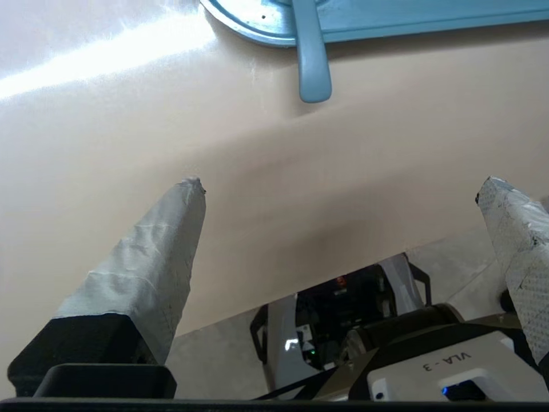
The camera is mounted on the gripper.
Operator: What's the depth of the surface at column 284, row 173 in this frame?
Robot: 325 mm
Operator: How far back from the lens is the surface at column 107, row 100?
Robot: 298 mm
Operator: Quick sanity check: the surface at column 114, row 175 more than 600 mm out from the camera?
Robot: no
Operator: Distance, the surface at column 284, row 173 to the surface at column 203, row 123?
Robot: 78 mm
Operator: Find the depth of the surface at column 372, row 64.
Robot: 303 mm
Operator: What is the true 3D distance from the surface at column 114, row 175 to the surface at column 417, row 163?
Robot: 262 mm
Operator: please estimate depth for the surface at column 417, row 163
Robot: 331 mm
